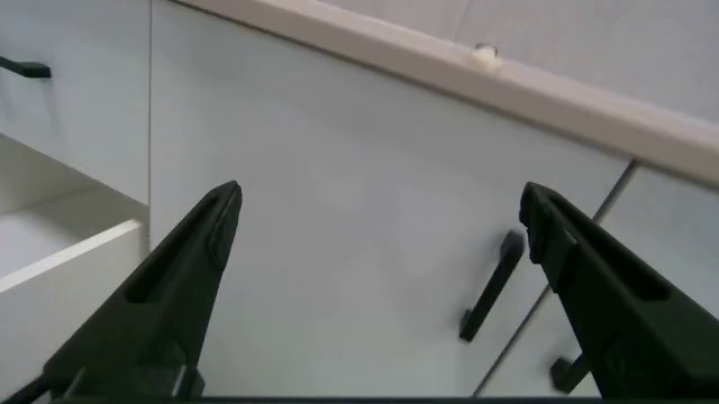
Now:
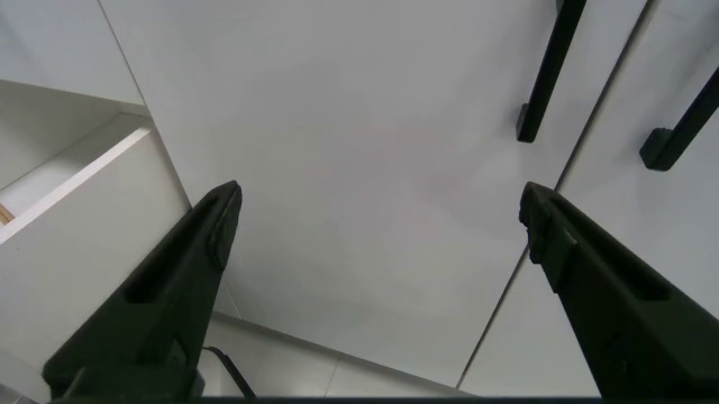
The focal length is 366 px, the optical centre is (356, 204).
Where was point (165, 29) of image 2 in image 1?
[199, 164]
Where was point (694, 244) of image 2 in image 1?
out of view
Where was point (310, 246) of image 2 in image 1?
[254, 371]
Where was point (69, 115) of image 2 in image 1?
[59, 173]
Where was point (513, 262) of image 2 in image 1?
out of view
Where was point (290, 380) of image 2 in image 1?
out of view
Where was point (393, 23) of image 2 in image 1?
[383, 223]
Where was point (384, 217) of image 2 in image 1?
[333, 364]
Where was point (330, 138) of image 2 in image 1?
[307, 286]
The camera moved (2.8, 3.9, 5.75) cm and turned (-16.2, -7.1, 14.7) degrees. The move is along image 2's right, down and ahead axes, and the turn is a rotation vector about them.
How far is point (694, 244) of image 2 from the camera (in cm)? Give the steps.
Same point in image 1: out of view, so can't triangulate
Estimated depth ~ 27.9 cm
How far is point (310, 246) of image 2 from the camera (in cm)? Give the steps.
Same point in image 1: (254, 371)
Lens distortion: small
Without the rotation = (254, 371) rotated by (16.2, 7.1, -14.7) degrees = (336, 269)
Disparity in x = 336 - 310 = 26 px
Pixels from centre = 336 - 356 = -20 px
Depth = (focal length * move right - pixels from centre * move ahead) / disparity = (366 * 2.8 - (-20) * 5.75) / 26 = (1024.8 - (-115)) / 26 = 1139.8 / 26 = 43.8 cm
